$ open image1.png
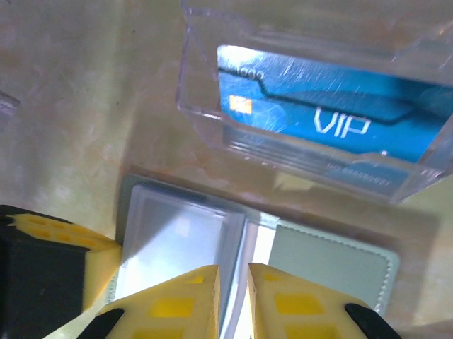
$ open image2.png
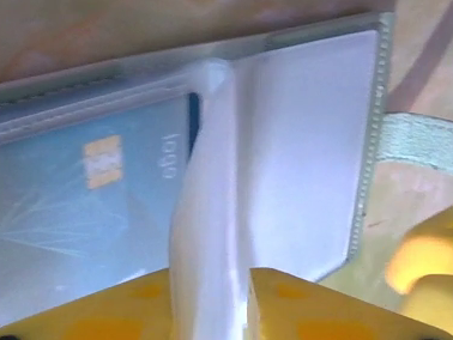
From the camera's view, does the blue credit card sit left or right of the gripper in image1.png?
right
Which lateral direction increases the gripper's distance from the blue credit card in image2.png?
right
